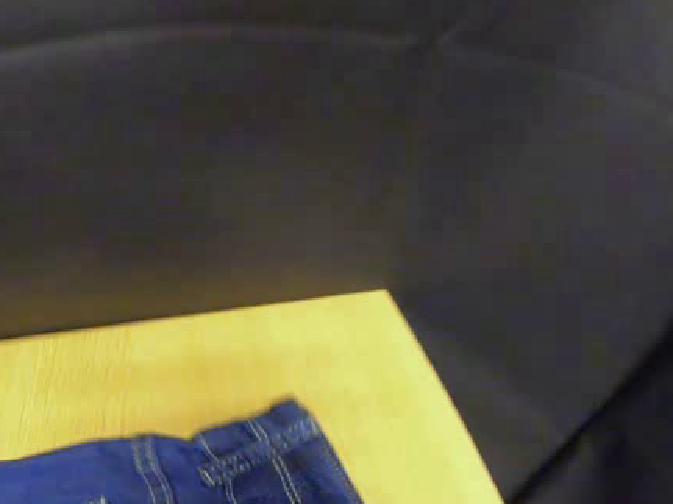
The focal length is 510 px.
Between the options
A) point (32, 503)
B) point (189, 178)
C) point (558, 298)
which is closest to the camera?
point (32, 503)

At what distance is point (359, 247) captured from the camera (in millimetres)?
338

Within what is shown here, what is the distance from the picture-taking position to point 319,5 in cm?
21.2

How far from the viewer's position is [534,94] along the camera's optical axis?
0.892ft

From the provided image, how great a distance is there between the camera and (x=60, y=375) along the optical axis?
29.1cm

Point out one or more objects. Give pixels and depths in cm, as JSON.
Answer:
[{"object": "jeans", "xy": [19, 493], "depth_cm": 18.4}]

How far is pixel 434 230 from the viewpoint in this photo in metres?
0.336

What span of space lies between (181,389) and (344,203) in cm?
16.7

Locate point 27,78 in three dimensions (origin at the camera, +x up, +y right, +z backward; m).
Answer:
(0.101, -0.135, -0.191)

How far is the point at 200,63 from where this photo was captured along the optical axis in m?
0.216

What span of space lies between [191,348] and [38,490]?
6.08 inches

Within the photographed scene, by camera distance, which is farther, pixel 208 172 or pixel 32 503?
pixel 208 172

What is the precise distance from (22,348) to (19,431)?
3.38 inches

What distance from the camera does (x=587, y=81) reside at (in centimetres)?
26.7

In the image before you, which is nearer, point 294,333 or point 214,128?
point 214,128

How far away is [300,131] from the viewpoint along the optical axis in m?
0.260

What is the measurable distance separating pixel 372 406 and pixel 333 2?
25.5 cm

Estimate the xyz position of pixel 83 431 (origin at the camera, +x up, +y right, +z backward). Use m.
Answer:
(-0.121, -0.150, -0.253)
